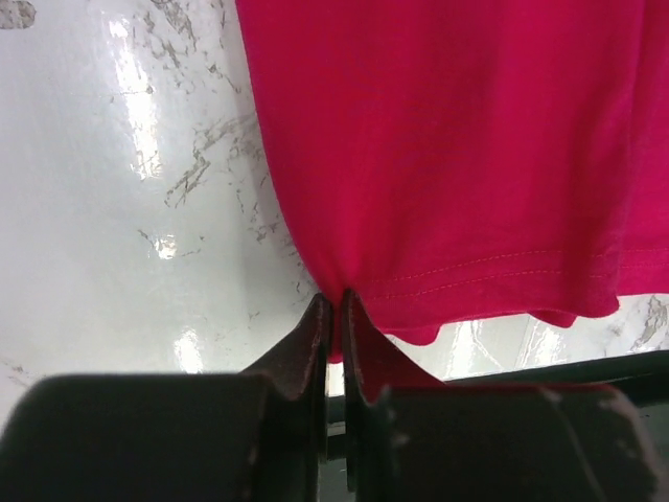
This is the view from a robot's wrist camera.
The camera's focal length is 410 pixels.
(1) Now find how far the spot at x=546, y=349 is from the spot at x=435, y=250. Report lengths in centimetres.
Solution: 9.0 cm
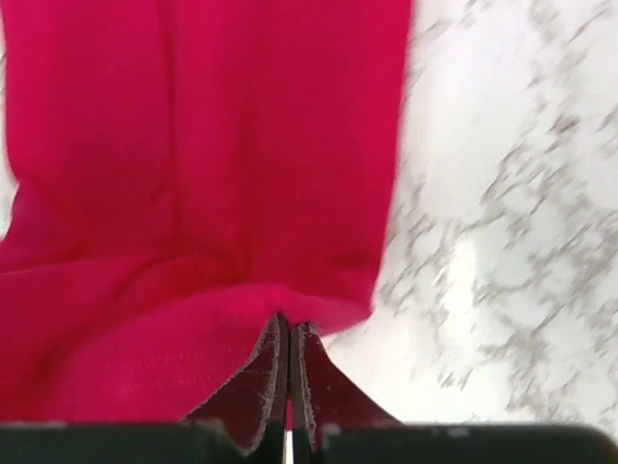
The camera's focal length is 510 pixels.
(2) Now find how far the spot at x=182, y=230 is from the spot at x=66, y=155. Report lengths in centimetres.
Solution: 7.8 cm
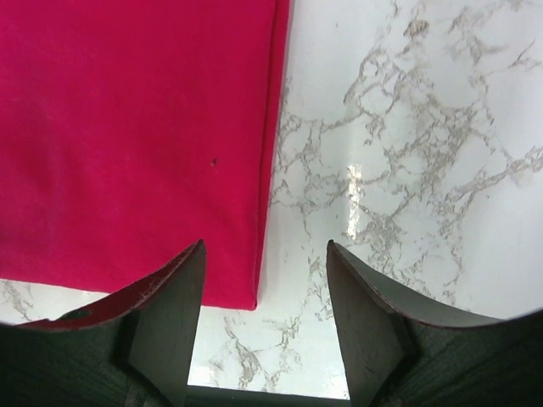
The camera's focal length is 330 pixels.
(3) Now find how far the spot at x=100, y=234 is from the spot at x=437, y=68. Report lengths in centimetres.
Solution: 21.8 cm
